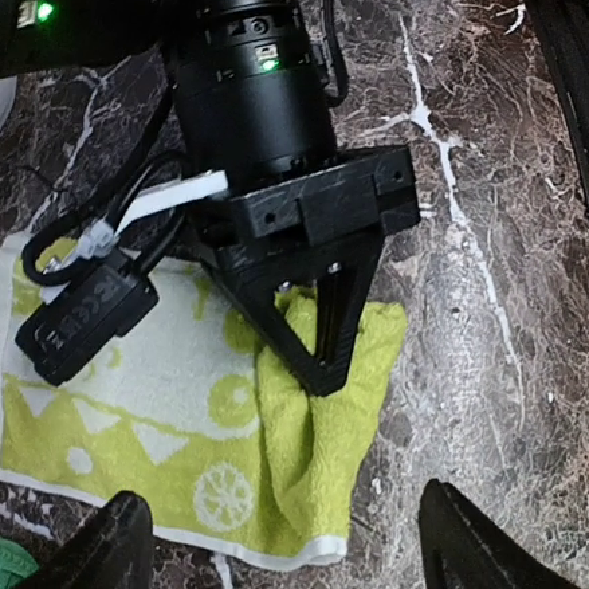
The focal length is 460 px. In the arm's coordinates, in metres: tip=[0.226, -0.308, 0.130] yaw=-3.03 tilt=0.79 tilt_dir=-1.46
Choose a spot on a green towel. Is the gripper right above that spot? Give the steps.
Green towel: pixel (11, 565)
Where the gripper would land: (287, 477)
Gap right in the picture ~ -0.136 m
Gap up in the picture ~ -0.056 m
Picture right, in the arm's axes = (cos(yaw), sin(yaw)) = (cos(-3.03), sin(-3.03)) = (-0.994, -0.111)
Picture up, in the arm's axes = (-sin(yaw), cos(yaw)) = (0.111, -0.994)
Move = gap right * picture right + gap up * picture up = -0.136 * (-0.994, -0.111) + (-0.056) * (0.111, -0.994) = (0.129, 0.071) m
Target = tip + move = (0.226, -0.308) + (0.129, 0.071) = (0.355, -0.237) m
Distance to move = sqrt(0.129**2 + 0.071**2) = 0.147 m
Lined up (within 0.02 m)? 0.147 >= 0.02, so no
